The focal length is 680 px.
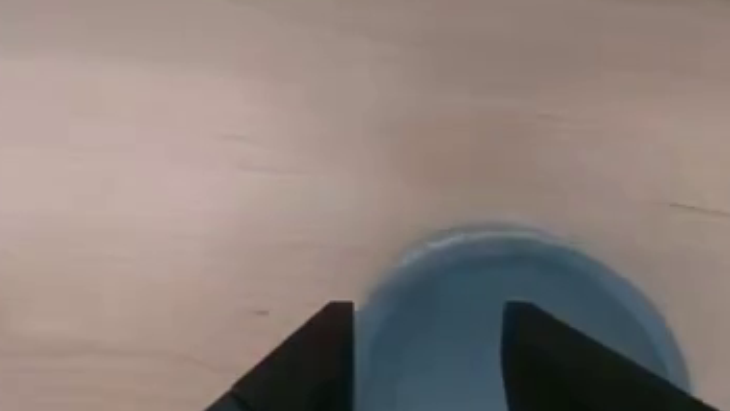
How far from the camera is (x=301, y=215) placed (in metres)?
0.156

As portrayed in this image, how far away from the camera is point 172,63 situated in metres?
0.157

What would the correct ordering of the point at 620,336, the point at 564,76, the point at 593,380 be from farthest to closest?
the point at 564,76, the point at 620,336, the point at 593,380

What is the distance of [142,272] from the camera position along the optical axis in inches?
6.35

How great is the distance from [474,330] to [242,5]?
88mm

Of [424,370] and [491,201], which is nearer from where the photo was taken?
[424,370]

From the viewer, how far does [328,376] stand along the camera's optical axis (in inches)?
3.01

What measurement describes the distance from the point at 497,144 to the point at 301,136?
0.044 metres

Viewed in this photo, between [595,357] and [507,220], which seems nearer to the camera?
[595,357]

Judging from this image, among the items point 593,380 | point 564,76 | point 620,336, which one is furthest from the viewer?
point 564,76

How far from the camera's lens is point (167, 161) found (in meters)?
0.159

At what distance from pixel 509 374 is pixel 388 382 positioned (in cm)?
3.0

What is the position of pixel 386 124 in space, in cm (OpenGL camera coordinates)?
(0.5, 1.8, -15.2)

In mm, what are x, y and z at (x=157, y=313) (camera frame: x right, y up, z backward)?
(-50, -26, -162)

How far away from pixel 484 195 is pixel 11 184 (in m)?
0.113

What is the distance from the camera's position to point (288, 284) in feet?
0.515

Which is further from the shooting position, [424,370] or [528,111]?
[528,111]

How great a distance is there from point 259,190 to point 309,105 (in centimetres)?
2.3

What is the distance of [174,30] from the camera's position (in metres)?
0.156

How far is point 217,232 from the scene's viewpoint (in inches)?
6.23

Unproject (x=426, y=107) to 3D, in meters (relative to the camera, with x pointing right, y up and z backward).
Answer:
(0.014, 0.022, -0.150)

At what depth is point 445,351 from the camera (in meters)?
0.123

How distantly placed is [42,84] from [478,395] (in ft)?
0.401
